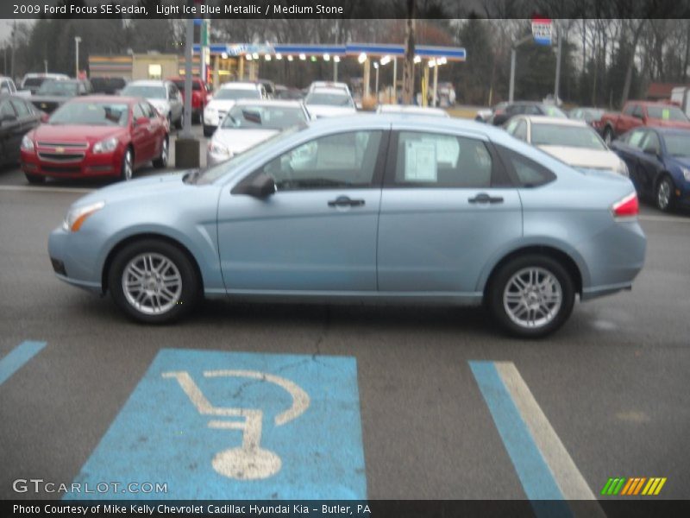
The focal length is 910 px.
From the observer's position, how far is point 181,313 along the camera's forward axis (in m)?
6.95

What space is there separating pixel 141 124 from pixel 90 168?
211cm

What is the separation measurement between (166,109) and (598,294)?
84.3ft

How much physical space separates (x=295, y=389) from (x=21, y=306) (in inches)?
120

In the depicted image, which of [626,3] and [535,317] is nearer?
[535,317]

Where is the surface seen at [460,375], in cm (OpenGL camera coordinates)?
(78, -79, -610)

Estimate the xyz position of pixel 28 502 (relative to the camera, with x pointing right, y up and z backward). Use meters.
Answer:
(-1.40, -1.07, -3.99)

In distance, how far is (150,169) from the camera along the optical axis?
19125 mm

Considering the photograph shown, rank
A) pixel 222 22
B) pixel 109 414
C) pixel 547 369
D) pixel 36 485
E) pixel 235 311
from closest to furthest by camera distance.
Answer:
pixel 36 485 → pixel 109 414 → pixel 547 369 → pixel 235 311 → pixel 222 22

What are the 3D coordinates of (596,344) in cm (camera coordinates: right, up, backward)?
(197, -67, -710)

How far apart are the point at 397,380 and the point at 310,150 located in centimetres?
202

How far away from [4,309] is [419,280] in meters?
3.39

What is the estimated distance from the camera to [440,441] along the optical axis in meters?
4.88

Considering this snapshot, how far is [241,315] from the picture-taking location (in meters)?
7.46

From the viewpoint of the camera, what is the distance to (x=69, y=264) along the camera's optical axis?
22.9 feet

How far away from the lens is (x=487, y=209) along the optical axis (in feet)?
22.5

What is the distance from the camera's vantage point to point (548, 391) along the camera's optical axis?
586 cm

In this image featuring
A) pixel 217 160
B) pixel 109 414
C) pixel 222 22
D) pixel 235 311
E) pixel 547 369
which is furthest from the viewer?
pixel 222 22

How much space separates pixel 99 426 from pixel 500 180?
360 cm

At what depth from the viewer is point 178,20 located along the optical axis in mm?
61969

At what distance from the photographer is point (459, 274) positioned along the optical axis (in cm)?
689

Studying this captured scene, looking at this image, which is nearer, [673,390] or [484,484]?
[484,484]

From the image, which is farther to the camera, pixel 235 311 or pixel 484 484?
pixel 235 311
